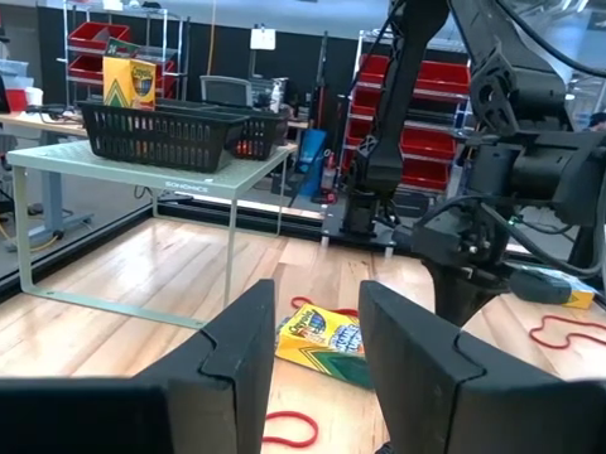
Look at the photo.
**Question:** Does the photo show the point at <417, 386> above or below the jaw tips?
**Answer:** Below

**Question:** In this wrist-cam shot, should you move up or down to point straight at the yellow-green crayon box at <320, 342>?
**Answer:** Down

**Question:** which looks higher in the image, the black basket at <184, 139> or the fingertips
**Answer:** The black basket at <184, 139>

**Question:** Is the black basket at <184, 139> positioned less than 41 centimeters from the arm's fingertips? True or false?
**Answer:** True

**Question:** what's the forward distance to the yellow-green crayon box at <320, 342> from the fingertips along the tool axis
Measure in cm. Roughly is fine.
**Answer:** 22 centimeters

